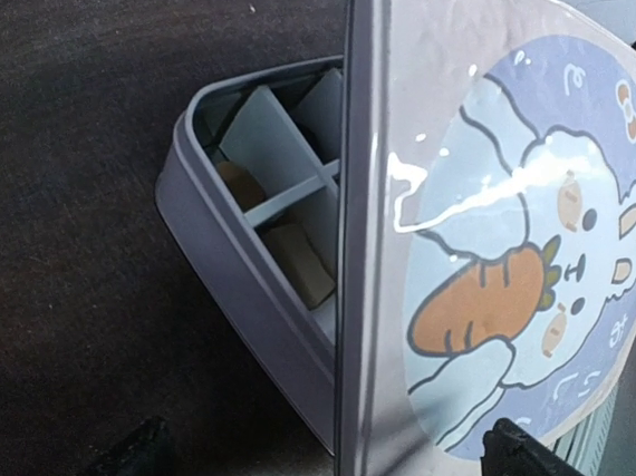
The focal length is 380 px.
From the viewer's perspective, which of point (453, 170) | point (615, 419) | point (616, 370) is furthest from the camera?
point (615, 419)

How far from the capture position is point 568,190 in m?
0.10

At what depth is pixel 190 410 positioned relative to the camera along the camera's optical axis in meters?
0.13

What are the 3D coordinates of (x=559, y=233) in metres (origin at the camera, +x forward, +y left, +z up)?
(0.100, -0.075, 0.002)

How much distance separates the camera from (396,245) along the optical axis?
8.0 cm

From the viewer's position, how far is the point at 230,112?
14.4cm

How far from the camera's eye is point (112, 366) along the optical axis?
122 millimetres

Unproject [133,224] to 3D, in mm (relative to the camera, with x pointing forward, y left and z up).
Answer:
(145, 78, 6)

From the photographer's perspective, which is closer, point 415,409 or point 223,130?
point 415,409

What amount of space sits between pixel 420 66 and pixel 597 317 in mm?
124

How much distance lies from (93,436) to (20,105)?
5.79 inches

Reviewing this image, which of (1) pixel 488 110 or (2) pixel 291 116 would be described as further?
(2) pixel 291 116

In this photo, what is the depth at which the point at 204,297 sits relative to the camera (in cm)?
15.1

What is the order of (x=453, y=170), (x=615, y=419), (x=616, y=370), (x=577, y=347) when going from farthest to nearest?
(x=615, y=419), (x=616, y=370), (x=577, y=347), (x=453, y=170)

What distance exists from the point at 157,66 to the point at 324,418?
19.1 centimetres

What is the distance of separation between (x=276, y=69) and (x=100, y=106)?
89 millimetres

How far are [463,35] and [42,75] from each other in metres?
0.18

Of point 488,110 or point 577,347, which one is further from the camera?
point 577,347

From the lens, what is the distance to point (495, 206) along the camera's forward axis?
0.291 feet

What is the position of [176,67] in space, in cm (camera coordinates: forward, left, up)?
(18.3, 7.8, 9.4)

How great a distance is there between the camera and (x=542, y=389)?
0.12m

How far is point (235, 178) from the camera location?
0.16 metres

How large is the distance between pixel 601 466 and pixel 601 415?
6.1cm
